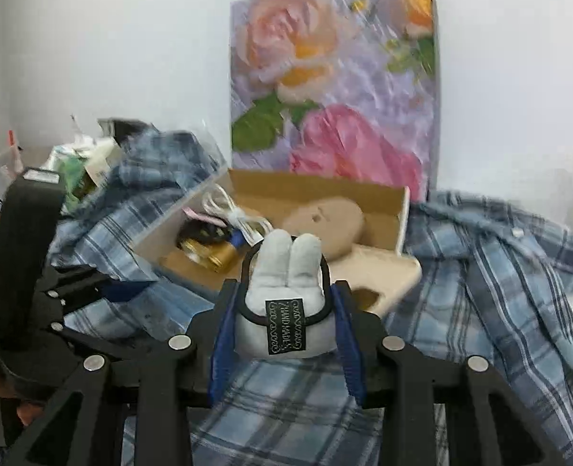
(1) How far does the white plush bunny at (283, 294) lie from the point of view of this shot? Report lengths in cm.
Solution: It's roughly 10.6 centimetres from the lens.
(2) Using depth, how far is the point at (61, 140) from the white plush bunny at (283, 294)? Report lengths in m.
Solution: Straight line: 1.437 metres.
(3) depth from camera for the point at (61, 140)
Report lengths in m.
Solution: I'd say 1.002 metres.
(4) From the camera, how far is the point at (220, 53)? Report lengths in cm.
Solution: Somewhere near 41.6 centimetres.
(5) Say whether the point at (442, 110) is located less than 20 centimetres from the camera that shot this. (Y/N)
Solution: N
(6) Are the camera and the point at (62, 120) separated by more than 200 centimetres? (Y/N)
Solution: N
